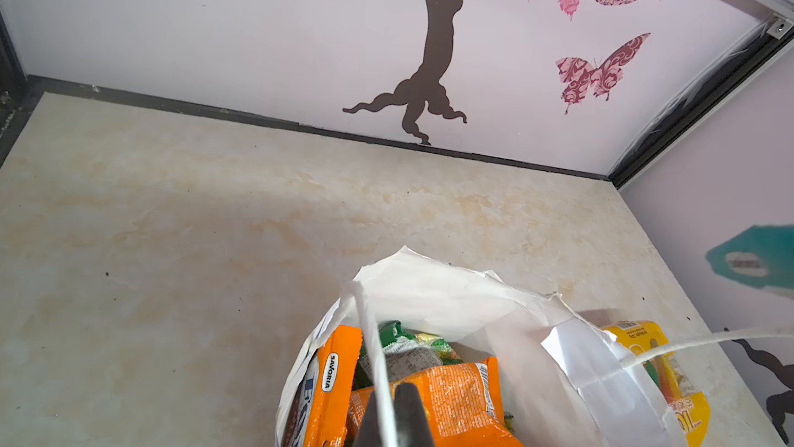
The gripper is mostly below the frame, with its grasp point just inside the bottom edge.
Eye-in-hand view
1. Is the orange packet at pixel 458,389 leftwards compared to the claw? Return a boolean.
False
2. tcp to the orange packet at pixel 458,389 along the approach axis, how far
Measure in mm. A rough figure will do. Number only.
129
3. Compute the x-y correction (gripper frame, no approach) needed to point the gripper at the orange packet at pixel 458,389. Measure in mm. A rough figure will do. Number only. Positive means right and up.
(55, -158)
